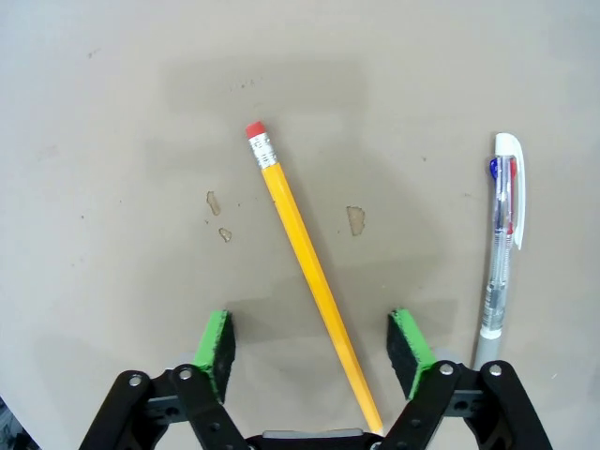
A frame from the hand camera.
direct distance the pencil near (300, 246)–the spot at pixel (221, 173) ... 43 mm
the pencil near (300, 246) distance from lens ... 137 mm
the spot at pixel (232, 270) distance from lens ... 146 mm
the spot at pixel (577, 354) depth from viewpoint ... 149 mm
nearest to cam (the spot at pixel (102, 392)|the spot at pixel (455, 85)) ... the spot at pixel (455, 85)
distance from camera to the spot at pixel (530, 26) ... 102 mm
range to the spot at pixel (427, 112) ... 120 mm
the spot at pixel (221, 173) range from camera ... 133 mm
